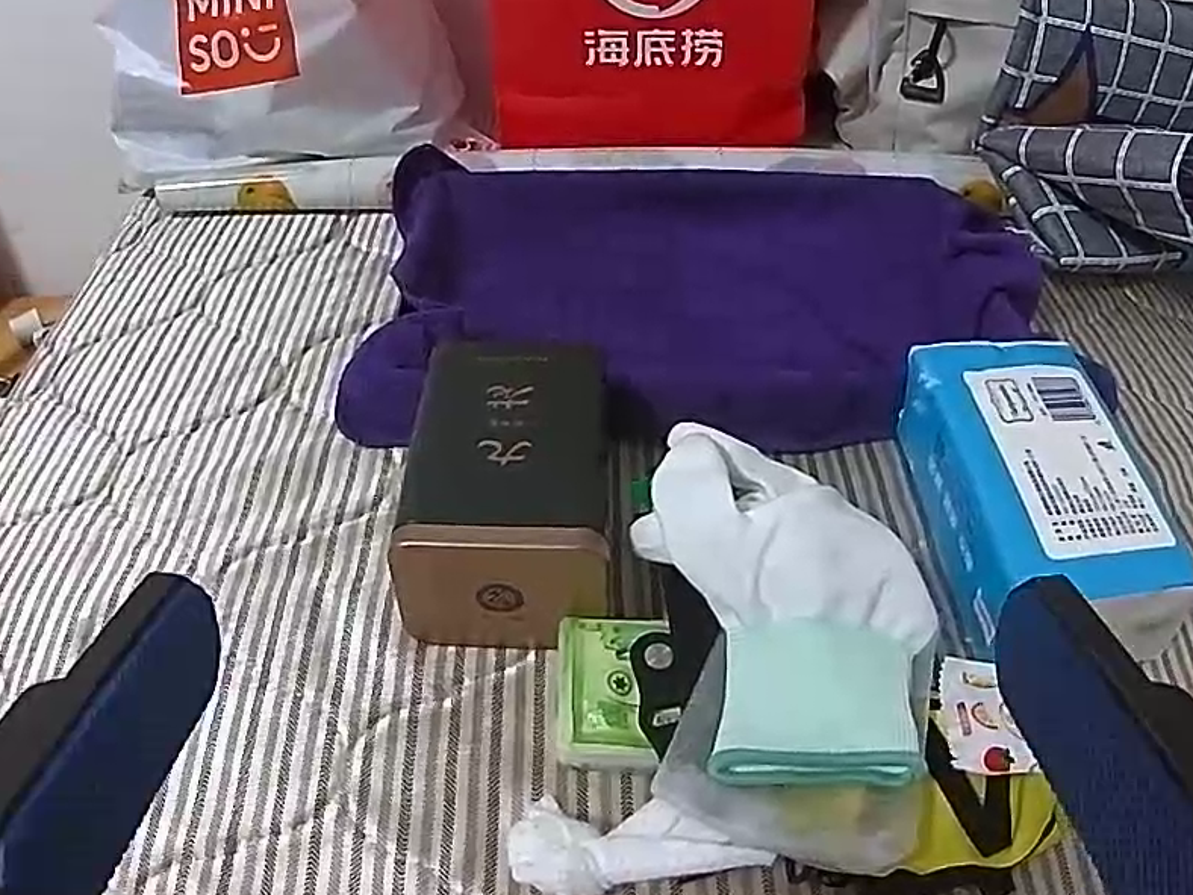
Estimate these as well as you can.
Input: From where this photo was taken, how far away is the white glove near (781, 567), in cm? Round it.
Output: 31 cm
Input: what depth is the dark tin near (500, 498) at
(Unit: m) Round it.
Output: 0.34 m
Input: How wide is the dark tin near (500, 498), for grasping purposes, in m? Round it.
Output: 0.08 m
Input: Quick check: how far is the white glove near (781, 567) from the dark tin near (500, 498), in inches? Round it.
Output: 4 in
